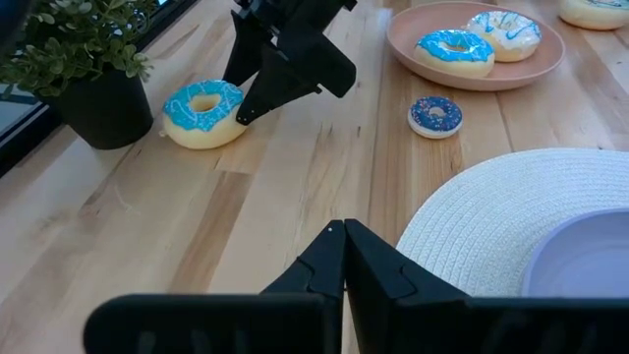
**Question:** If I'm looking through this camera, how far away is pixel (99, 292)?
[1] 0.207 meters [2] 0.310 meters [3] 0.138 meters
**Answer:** 1

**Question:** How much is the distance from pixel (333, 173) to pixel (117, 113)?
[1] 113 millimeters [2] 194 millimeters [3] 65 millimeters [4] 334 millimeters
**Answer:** 2

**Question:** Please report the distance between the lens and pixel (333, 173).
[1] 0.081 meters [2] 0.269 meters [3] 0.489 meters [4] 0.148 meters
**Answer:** 2

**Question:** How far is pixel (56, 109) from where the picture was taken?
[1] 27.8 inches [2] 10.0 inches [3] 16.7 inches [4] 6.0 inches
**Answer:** 2

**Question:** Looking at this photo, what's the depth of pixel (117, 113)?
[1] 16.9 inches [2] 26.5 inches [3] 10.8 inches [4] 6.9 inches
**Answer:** 3

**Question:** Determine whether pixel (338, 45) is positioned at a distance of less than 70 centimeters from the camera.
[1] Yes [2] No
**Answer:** 1

